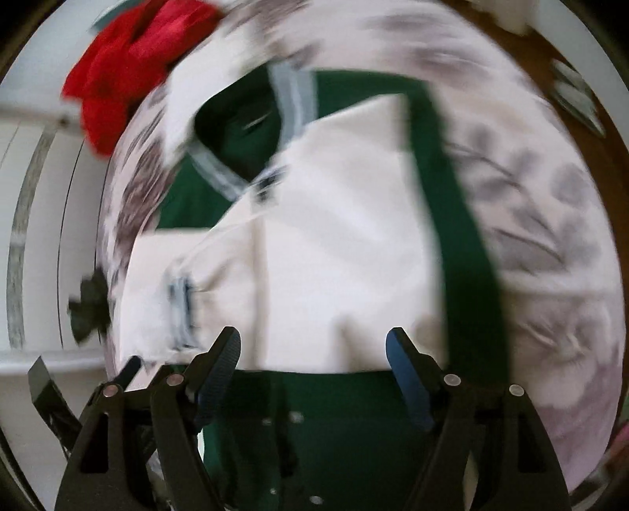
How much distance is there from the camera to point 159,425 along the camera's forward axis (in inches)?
1.90

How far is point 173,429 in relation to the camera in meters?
0.048

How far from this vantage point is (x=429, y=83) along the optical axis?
0.205m

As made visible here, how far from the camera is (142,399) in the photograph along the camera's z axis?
0.196 feet

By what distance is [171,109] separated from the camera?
0.266 meters

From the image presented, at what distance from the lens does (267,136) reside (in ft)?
0.819

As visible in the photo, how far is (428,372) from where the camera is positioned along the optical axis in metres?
0.076

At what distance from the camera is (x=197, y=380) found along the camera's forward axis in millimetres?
72
